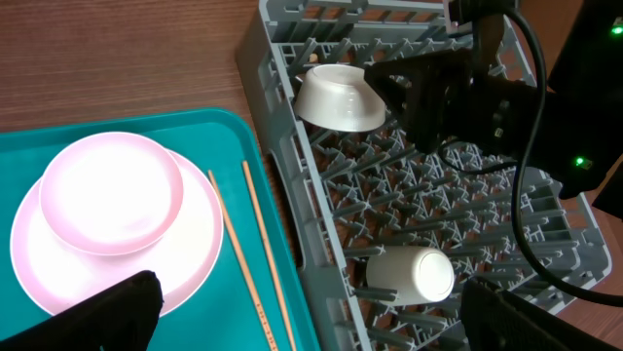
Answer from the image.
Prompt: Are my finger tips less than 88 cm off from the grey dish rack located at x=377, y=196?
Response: Yes.

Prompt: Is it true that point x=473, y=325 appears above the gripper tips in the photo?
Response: No.

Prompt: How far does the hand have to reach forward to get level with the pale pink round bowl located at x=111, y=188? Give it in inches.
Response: Approximately 8.9 in.

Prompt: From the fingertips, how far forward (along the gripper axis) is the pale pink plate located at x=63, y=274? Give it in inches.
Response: Approximately 6.3 in.

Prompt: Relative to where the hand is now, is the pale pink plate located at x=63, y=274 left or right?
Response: Left.

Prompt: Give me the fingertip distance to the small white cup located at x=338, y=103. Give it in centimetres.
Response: Approximately 29.6 cm.

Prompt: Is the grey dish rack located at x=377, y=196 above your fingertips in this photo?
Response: Yes.

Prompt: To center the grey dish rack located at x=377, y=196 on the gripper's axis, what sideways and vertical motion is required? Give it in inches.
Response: Right: 3.8 in, down: 6.3 in.

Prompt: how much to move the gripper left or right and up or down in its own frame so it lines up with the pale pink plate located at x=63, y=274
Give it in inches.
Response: Left: 9.5 in, down: 5.8 in.

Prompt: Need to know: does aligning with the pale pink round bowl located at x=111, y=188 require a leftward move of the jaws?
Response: Yes.

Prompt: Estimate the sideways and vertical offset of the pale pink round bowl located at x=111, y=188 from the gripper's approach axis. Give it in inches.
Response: Left: 8.5 in, down: 3.4 in.

